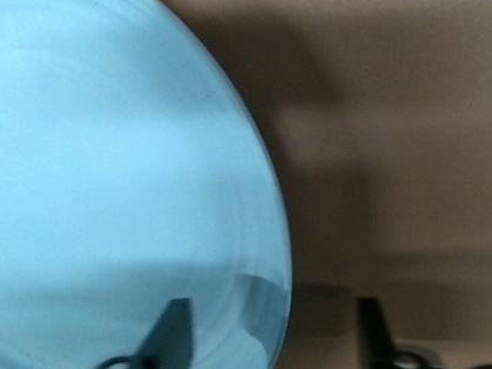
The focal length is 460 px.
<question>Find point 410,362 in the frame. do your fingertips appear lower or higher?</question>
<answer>Higher</answer>
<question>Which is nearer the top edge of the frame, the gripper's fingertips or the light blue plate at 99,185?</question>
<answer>The light blue plate at 99,185</answer>
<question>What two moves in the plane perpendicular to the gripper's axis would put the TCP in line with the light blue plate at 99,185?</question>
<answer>Left by 6.4 cm, up by 4.6 cm</answer>
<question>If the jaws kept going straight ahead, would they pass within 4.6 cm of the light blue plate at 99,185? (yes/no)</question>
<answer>No</answer>
